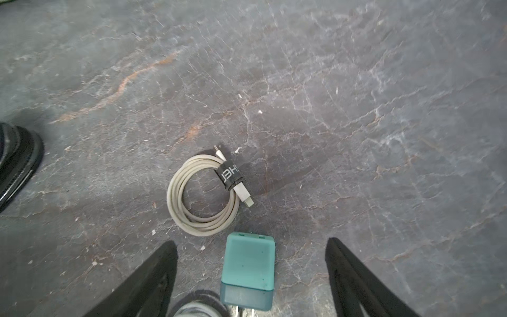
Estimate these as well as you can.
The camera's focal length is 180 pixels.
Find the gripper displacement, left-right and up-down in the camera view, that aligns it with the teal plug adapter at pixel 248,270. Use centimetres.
Depth aside, aligning with the teal plug adapter at pixel 248,270 needs a move of 0.1 centimetres to the left and 5.1 centimetres down.

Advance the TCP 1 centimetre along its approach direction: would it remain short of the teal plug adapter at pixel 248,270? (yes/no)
yes

